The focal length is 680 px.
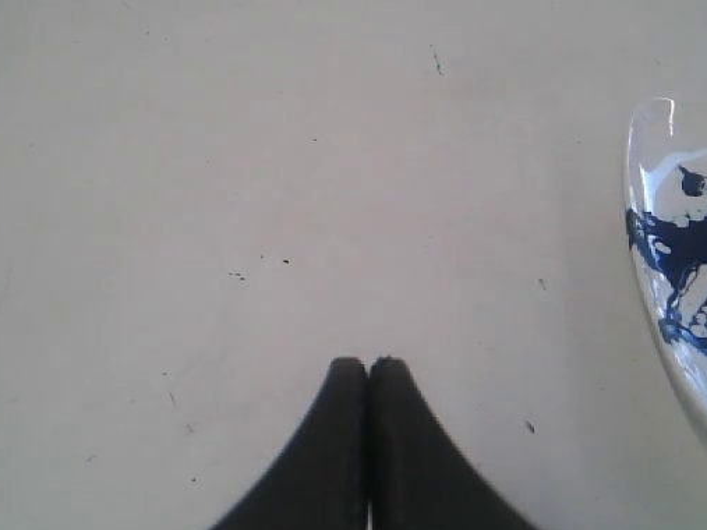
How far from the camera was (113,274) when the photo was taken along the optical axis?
0.302 meters

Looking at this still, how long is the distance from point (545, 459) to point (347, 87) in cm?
25.1

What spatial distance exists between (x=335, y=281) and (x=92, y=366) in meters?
0.102

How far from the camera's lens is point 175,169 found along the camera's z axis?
35.4 cm

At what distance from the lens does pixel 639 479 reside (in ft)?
0.775

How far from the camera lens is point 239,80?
1.353ft

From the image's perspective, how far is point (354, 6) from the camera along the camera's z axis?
18.96 inches

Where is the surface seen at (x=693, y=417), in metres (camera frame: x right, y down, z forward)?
(0.123, 0.055, 0.253)

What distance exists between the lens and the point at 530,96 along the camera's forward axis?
1.330ft

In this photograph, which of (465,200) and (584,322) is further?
(465,200)

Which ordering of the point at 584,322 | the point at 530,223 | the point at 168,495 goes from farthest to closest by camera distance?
the point at 530,223, the point at 584,322, the point at 168,495

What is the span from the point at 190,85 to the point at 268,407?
0.231 meters

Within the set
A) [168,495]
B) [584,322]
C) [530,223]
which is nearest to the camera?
[168,495]

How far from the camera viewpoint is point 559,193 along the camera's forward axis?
0.344 metres

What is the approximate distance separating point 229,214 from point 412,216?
0.289ft

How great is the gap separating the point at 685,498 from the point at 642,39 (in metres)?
0.331

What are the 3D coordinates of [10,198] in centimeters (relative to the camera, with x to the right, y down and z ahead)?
(-16.7, -3.3, 33.7)

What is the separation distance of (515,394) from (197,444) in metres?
0.117

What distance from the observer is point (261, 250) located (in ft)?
1.027

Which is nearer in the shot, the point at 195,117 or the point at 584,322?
the point at 584,322

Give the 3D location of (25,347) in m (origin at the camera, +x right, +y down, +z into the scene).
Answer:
(-0.128, 0.032, 0.274)

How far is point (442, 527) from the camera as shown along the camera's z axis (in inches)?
2.80

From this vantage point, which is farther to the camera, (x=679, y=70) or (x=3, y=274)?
(x=679, y=70)
